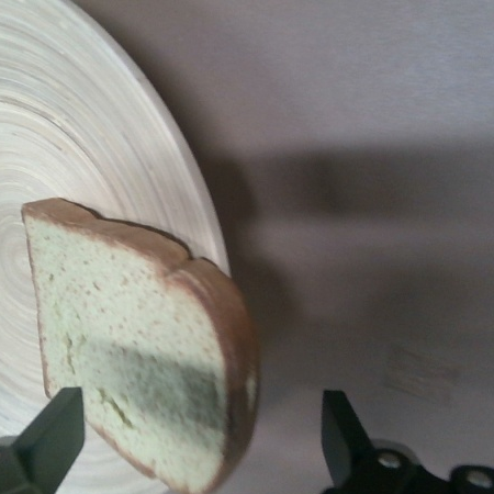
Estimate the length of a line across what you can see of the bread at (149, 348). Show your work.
True size ≈ 11.2 cm
Edges: (133, 223), (167, 486)
Size in pixels = √((167 - 133)² + (486 - 223)²) = 265 px
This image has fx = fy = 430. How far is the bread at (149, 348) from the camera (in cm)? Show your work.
Distance = focal length · true size / size in pixels = 430 · 11.2 / 265 = 18.2 cm
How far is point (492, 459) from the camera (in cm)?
18.3
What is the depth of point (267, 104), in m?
0.18
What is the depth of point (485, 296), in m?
0.17
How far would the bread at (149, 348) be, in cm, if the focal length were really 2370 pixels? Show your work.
Distance = focal length · true size / size in pixels = 2370 · 11.2 / 265 = 100.2 cm
